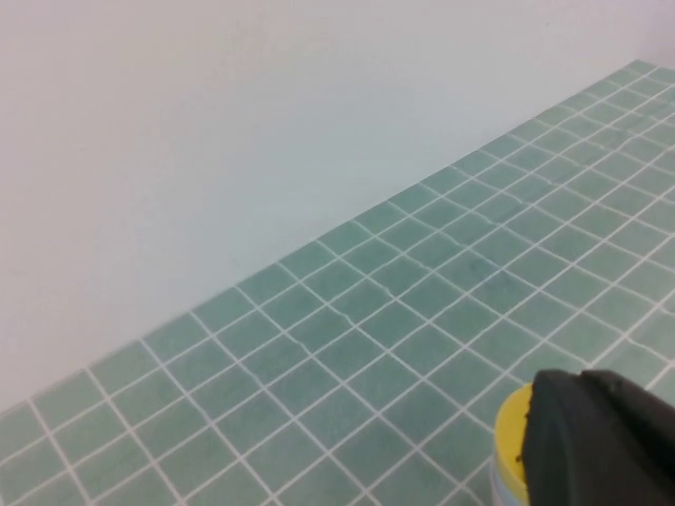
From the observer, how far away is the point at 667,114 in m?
0.74

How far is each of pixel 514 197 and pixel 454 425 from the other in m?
0.29

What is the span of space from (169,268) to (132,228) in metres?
0.05

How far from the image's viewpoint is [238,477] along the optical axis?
1.449 ft

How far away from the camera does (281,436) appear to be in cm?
45.9

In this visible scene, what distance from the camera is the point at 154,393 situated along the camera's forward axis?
50.9cm

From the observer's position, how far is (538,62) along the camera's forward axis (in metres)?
0.72

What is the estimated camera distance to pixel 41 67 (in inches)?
15.72

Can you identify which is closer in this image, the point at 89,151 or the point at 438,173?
the point at 89,151

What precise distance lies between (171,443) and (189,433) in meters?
0.01

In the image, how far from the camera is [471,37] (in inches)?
24.81

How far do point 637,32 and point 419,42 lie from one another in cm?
38.9

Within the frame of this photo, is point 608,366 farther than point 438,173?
No

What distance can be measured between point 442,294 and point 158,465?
10.43 inches

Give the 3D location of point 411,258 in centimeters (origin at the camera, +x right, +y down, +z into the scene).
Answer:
(7.6, -0.2, 59.5)

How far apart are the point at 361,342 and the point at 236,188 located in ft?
0.55

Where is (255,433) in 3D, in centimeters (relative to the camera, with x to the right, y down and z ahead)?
(-5.5, 12.6, 46.5)

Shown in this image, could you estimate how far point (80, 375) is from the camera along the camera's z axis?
0.52 m

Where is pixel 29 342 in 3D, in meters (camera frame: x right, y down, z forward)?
(-0.229, 0.061, 0.489)

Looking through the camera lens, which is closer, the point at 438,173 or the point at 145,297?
the point at 145,297

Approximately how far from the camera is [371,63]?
566mm
